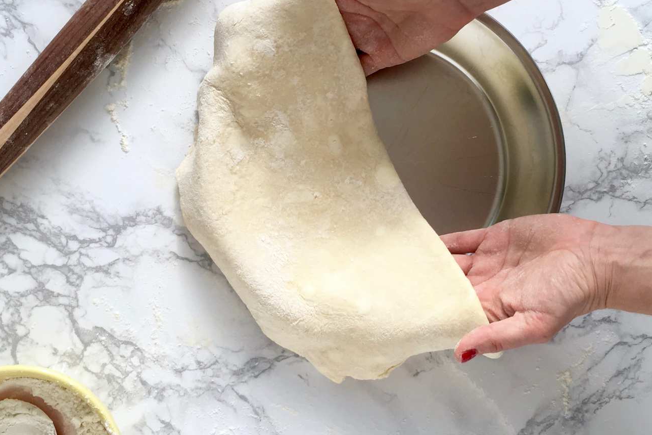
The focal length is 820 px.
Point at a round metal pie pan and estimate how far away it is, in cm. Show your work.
Pixel: (472, 130)
Edge pixels: (430, 52), (518, 216)
Apparent size = √((518 − 430)² + (216 − 52)²) = 186 px
True size ≈ 16.0 cm
Depth = focal length × true size ÷ apparent size = 820 × 16.0 ÷ 186 = 70.5 cm
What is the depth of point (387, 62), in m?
0.693
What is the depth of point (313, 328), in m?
0.630
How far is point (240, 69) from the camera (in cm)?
64.1
